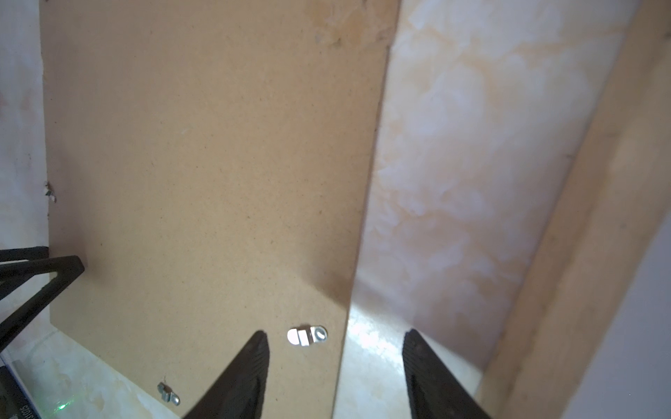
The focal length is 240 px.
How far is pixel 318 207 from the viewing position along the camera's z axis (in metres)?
0.12

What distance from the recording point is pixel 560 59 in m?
0.08

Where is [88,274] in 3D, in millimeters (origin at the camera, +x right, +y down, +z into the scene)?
(-218, 54, 208)

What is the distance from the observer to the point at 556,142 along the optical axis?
3.14 inches

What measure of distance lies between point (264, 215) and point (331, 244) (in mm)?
41

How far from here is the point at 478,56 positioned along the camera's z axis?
0.282 ft

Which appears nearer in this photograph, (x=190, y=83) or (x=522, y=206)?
(x=522, y=206)

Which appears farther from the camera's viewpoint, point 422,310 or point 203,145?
point 203,145

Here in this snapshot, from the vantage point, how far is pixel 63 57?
191 millimetres

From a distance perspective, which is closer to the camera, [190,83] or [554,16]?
[554,16]

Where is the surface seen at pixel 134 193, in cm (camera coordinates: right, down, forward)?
(-14.5, -1.2, 17.1)

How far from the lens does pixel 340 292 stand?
116 mm

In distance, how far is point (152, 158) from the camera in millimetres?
160

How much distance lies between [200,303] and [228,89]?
0.416 feet

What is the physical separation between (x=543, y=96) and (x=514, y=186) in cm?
2.9

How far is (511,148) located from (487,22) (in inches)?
1.70

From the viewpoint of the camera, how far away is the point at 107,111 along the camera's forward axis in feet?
0.57

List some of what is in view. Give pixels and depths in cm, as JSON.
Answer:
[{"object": "metal turn clip", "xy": [307, 335], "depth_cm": 12.5}]
